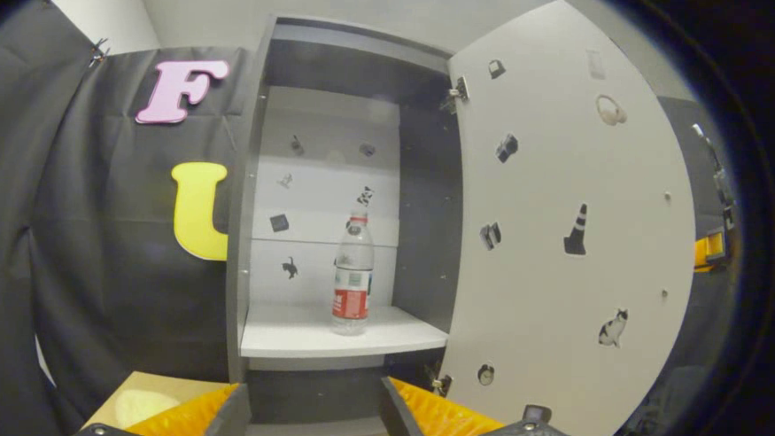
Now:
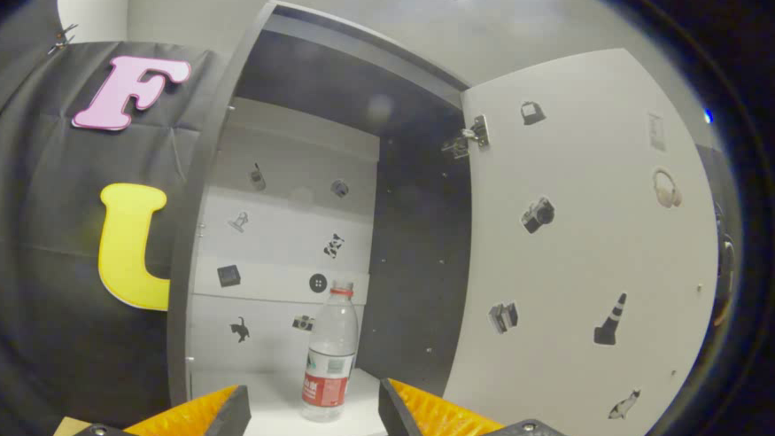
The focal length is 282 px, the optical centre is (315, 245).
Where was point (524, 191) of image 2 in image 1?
[497, 131]
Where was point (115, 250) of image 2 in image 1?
[187, 215]
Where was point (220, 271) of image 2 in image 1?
[272, 219]
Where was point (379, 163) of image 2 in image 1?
[400, 126]
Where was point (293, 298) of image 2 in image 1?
[333, 239]
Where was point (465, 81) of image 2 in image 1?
[449, 51]
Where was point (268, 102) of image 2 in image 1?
[296, 86]
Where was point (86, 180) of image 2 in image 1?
[157, 163]
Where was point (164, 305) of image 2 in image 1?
[224, 256]
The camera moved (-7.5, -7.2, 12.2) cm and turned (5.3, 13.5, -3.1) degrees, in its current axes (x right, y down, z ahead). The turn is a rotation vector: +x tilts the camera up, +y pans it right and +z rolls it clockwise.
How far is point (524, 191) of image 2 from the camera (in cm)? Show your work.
Match in image 1: (497, 131)
Lens distortion: too large to triangulate
Estimated depth ~ 29.3 cm
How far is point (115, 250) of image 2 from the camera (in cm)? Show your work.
Match in image 1: (187, 215)
Lens distortion: too large to triangulate
Estimated depth ~ 51.4 cm
